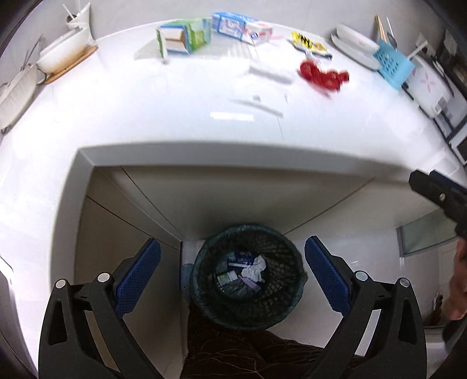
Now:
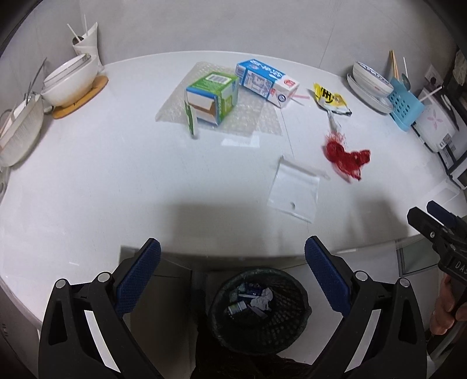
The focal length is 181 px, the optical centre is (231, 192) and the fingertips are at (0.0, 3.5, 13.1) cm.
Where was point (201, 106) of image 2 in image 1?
[172, 37]
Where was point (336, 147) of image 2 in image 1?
[311, 68]
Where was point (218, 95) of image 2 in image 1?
[187, 25]
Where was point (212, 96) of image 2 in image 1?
[181, 26]
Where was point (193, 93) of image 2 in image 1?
[164, 28]
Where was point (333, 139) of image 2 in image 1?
[307, 61]
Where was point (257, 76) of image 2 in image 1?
[230, 20]
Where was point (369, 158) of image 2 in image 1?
[348, 78]
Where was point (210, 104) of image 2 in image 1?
[180, 33]
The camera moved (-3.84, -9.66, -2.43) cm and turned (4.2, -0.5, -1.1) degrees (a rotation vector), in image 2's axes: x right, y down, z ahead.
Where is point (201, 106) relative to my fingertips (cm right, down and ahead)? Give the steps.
Same point in image 1: (172, 37)
Lens distortion: too large to triangulate
Depth by eye ≈ 21.8 cm
Right of the camera ≈ -4.0 cm
Down from the camera ≈ -11.3 cm
From the fingertips = (right, down, depth) - fingertips = (-4.0, -11.3, 21.8) - (0.0, 3.5, 13.1) = (-4.0, -14.8, 8.7) cm
If I closed now, would that point be between the fingertips? no
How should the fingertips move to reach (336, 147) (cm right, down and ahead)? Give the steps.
Same point in image 1: (311, 68)
Lens distortion: too large to triangulate
Depth by eye ≈ 23.1 cm
Right of the camera ≈ 15.7 cm
Down from the camera ≈ -6.6 cm
From the fingertips = (right, down, depth) - fingertips = (15.7, -6.6, 23.1) - (0.0, 3.5, 13.1) = (15.7, -10.1, 10.0) cm
If I closed now, would that point be between the fingertips? no
